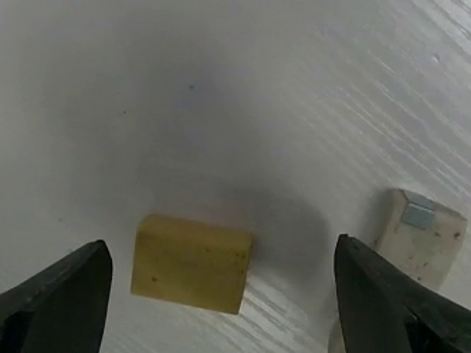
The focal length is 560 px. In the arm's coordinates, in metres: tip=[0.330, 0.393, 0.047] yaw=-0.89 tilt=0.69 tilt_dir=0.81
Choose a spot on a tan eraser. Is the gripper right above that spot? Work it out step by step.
Tan eraser: at (189, 262)
Spot straight below the gripper: (223, 248)
Offset right in the picture ~ -0.010 m
Offset up in the picture ~ -0.004 m
Picture right, in the arm's axes = (cos(yaw), sin(yaw)) = (cos(-0.89), sin(-0.89)) = (0.629, -0.777)
Picture up, in the arm's axes = (-sin(yaw), cos(yaw)) = (0.777, 0.629)
Move = offset right * picture right + offset up * picture up = -0.010 * (0.629, -0.777) + (-0.004) * (0.777, 0.629) = (-0.009, 0.005) m
Goal = tip + move = (0.330, 0.393) + (-0.009, 0.005) = (0.321, 0.398) m
Length of the move = sqrt((-0.009)**2 + 0.005**2) = 0.010 m
Lined up (within 0.02 m)? 0.010 < 0.02, so yes
